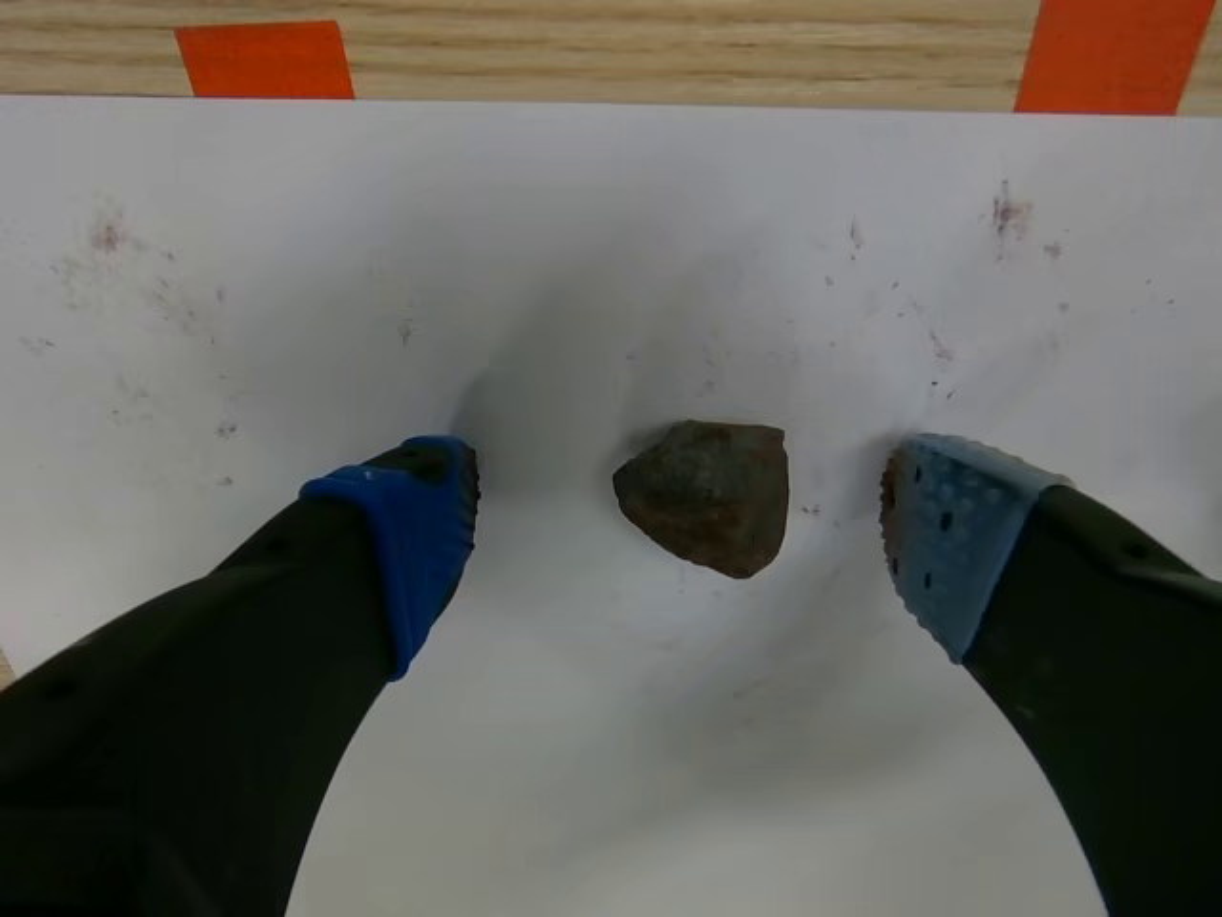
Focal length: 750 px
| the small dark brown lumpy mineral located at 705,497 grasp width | 2.5cm. |
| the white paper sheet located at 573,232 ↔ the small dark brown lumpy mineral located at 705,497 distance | 4.0cm. |
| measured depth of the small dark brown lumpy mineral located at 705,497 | 9.8cm. |
